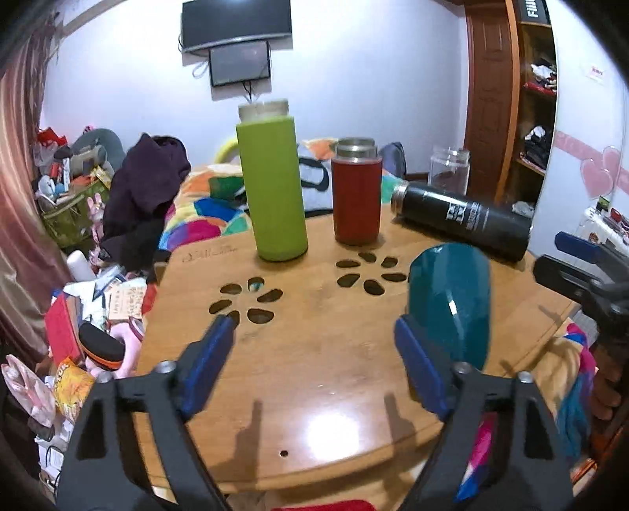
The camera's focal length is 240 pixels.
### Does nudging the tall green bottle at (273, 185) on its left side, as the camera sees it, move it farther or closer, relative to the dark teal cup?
closer

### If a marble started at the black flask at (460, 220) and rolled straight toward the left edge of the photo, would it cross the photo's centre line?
yes

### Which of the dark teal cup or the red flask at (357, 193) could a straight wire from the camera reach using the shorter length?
the dark teal cup

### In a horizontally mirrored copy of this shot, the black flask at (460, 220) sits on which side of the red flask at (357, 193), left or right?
left

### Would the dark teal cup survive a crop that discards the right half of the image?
no

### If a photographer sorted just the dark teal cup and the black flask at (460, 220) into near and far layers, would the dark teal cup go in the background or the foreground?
the foreground

